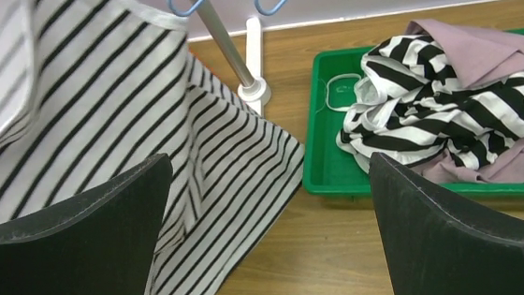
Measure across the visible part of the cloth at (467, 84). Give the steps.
True span ≈ 21.1 cm
Endpoints: (452, 181), (477, 28)
Apparent span = sqrt((477 - 452)^2 + (181 - 28)^2) = 155 px
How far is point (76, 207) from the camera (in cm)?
9.2
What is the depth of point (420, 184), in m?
0.108
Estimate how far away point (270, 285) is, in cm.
51.0
